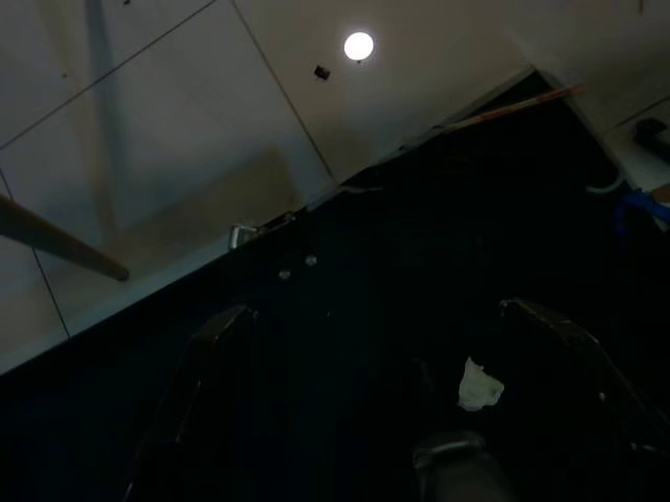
Q1. If I'm looking through this camera, how far away is point x=181, y=415?
A1. 7.6cm

Q2. Please estimate how far point x=620, y=409 lies from point x=537, y=315.
A2. 3.4cm

Q3. Estimate depth: point x=537, y=315.
A3. 10.9cm

Q4. Depth of point x=204, y=362 from the viewer?
A4. 8.7cm

Q5. Of the two, point x=554, y=316 and point x=630, y=446, which one is farther back?
A5. point x=554, y=316

Q6. what depth is point x=594, y=341 at
A6. 9.5cm

Q7. Give the depth of point x=620, y=409 relative to the camera.
A7. 7.7cm

Q8. how far point x=554, y=316 from point x=204, y=362
A8. 8.6cm

